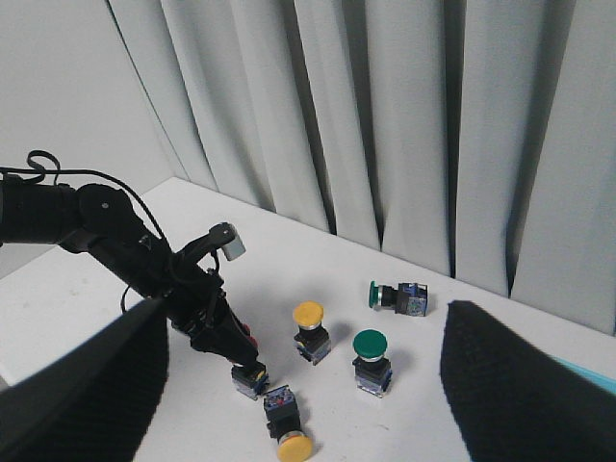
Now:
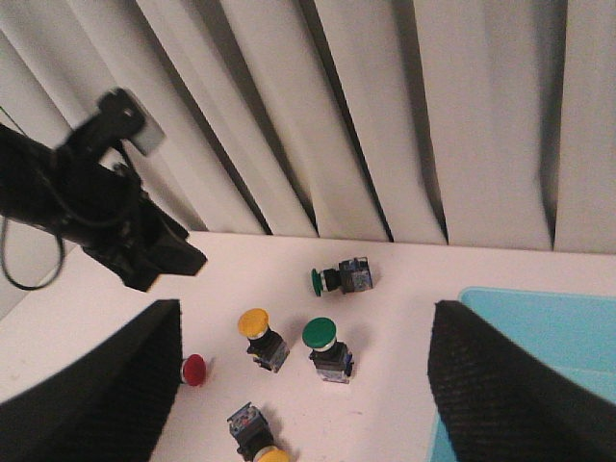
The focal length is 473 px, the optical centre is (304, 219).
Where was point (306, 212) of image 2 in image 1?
[377, 223]
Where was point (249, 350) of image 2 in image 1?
[296, 337]
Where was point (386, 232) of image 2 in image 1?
[450, 267]
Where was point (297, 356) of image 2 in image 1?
[338, 357]
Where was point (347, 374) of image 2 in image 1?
[383, 390]
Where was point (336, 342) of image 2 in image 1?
[383, 357]
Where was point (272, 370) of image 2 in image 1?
[312, 362]
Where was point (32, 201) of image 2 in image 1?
moved
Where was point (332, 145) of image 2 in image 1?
[429, 173]
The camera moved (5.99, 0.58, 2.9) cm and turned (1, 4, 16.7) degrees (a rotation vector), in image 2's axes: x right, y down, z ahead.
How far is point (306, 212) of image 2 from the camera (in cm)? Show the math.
In image 1: (377, 223)
Lens distortion: small
With the camera's turn undone = (377, 223) rotated by (-1, -4, -16.7) degrees = (343, 215)
Disparity in x = 343 - 306 = 37 px
Pixels from centre = 343 - 304 = 39 px
Depth = (focal length * move right - pixels from centre * move ahead) / disparity = (473 * 5.99 - 39 * 2.9) / 37 = (2833.27 - 113.1) / 37 = 2720.17 / 37 = 73.5 cm
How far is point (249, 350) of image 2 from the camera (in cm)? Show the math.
In image 1: (296, 337)
Lens distortion: small
With the camera's turn undone = (296, 337) rotated by (-1, -4, -16.7) degrees = (299, 348)
Disparity in x = 299 - 249 = 50 px
Pixels from centre = 299 - 304 = -5 px
Depth = (focal length * move right - pixels from centre * move ahead) / disparity = (473 * 5.99 - (-5) * 2.9) / 50 = (2833.27 - (-14.5)) / 50 = 2847.77 / 50 = 57.0 cm
